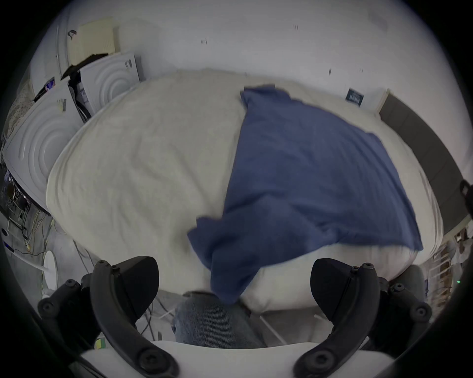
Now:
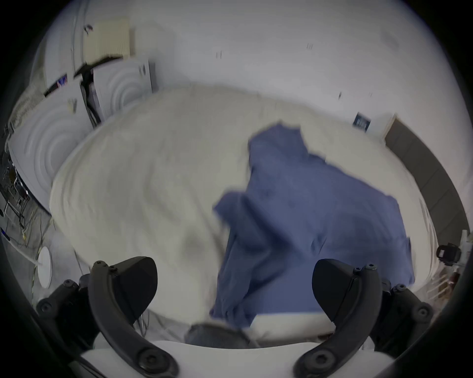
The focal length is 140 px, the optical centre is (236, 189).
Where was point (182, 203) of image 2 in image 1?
[174, 171]
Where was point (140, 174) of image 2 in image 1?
[131, 152]
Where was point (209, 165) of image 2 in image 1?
[200, 134]
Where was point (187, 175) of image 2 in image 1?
[178, 146]
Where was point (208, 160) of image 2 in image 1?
[198, 130]
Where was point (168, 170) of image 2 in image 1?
[159, 143]
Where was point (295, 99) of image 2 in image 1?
[284, 77]
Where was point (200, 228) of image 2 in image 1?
[193, 193]
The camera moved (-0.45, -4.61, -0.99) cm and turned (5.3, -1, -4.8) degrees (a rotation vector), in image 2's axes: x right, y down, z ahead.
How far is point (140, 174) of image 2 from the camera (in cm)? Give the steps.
Same point in image 1: (131, 152)
Lens distortion: too large to triangulate
Depth by eye ≈ 27.9 cm
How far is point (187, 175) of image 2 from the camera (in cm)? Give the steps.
Same point in image 1: (178, 146)
Lens distortion: too large to triangulate
Depth by eye ≈ 29.0 cm
